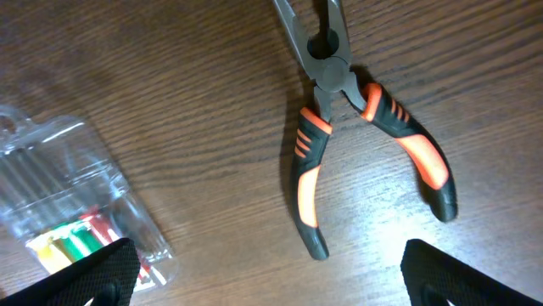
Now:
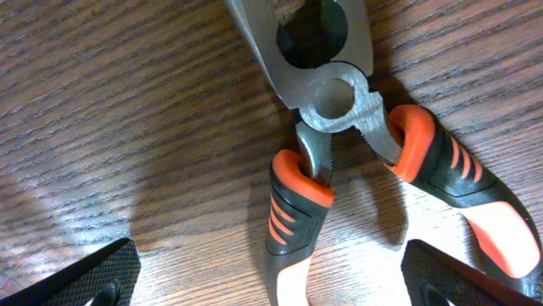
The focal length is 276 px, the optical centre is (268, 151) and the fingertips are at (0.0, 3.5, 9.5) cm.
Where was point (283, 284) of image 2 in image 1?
[302, 185]
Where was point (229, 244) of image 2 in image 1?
[267, 171]
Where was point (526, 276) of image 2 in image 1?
[443, 187]
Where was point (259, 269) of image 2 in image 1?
[284, 192]
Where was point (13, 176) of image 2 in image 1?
[151, 118]
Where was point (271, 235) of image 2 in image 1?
[296, 154]
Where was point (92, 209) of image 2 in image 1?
[190, 142]
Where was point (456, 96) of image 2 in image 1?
[398, 82]
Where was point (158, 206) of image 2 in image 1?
[229, 142]
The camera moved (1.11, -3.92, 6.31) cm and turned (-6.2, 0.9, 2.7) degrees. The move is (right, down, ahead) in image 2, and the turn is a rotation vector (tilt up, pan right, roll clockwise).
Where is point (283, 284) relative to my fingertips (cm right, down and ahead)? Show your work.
Match in image 1: (302, 185)
Lens distortion: small
Without the rotation = (302, 185) rotated by (6.2, -0.9, -2.7) degrees = (298, 153)
Parallax in y = 153 - 284 = -131 px
Pixels from centre = 153 - 151 = 2 px
Depth = (focal length * move down - pixels from centre * move ahead) / parallax = (276 * (-3.92) - 2 * 6.31) / (-131) = (-1081.92 - 12.62) / (-131) = -1094.54 / (-131) = 8.4 cm
Right of the camera = (x - centre x) * depth / focal length = (283 - 268) * 8.4 / 276 = 0.5 cm
Down from the camera = (y - centre y) * depth / focal length = (284 - 151) * 8.4 / 276 = 4.0 cm
From the fingertips = (right, down, depth) - fingertips = (0.5, 4.0, 8.4) - (0.0, 3.5, 9.5) = (0.5, 0.5, -1.1) cm
If I closed now, would that point be between the fingertips? yes
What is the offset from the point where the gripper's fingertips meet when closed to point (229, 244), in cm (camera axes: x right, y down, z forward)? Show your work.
Match in image 1: (267, 171)
Lens distortion: small
Without the rotation = (267, 171) rotated by (6.2, -0.9, -2.7) degrees = (263, 141)
Parallax in y = 141 - 244 = -103 px
Pixels from centre = 141 - 151 = -10 px
Depth = (focal length * move down - pixels from centre * move ahead) / parallax = (276 * (-3.92) - (-10) * 6.31) / (-103) = (-1081.92 - (-63.1)) / (-103) = -1018.82 / (-103) = 9.9 cm
Right of the camera = (x - centre x) * depth / focal length = (229 - 268) * 9.9 / 276 = -1.4 cm
Down from the camera = (y - centre y) * depth / focal length = (244 - 151) * 9.9 / 276 = 3.3 cm
From the fingertips = (right, down, depth) - fingertips = (-1.4, 3.3, 9.9) - (0.0, 3.5, 9.5) = (-1.4, -0.2, 0.4) cm
If I closed now, would that point be between the fingertips? yes
